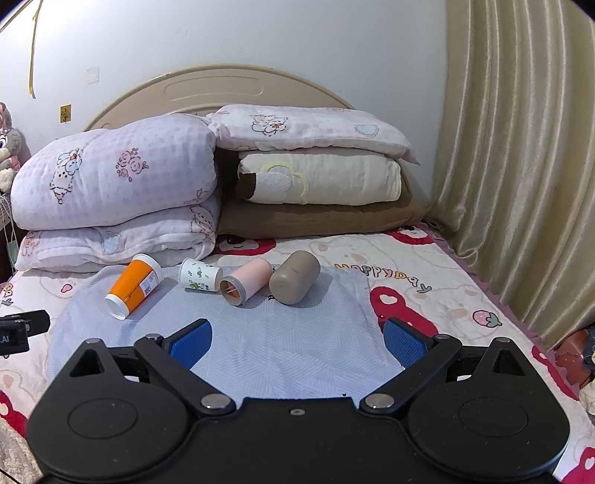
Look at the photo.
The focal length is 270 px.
Estimate the distance from the camera to the pink cup at x=245, y=281. Reply in plain English. Answer: Close to 20.7in.
What's the camera depth reading for the taupe cup at x=295, y=277? Reply in plain English. Answer: Its depth is about 20.4in.
Estimate the distance from the camera to the orange cup at x=133, y=287. Reply in plain English. Answer: 19.0in or so.
Checking: how far is the light blue mat at x=283, y=346 from the pink cup at x=245, y=281? Reply in plain English. Answer: That's roughly 5.8in.
Give the depth of the light blue mat at x=283, y=346 relative to the camera. Reply in plain English. Answer: Around 18.0in.
Is the distance from the camera to the surface at x=315, y=409 smaller than the distance from the camera to the surface at x=284, y=158? Answer: yes
